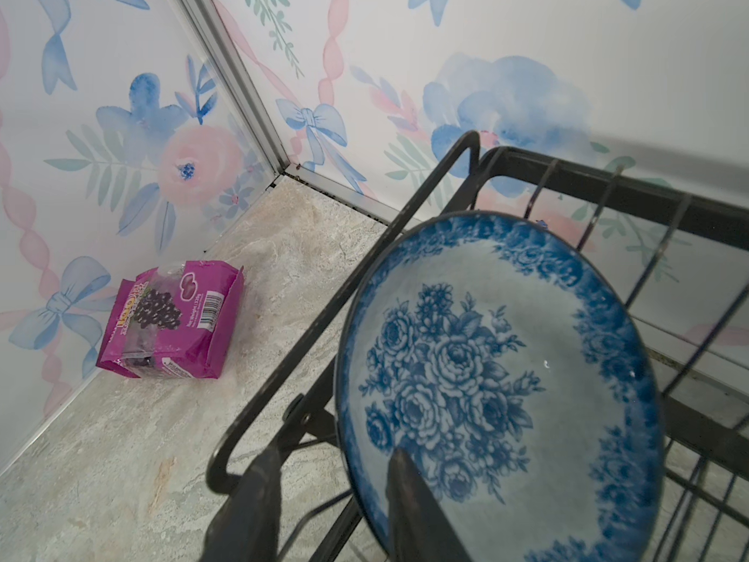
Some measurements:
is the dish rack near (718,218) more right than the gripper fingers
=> Yes.
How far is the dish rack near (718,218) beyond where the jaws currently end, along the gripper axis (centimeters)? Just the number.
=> 7.0
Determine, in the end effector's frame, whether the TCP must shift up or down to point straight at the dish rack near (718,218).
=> up
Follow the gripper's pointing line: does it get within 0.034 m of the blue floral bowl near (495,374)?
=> No.
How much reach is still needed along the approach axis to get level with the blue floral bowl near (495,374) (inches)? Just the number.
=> 2.1
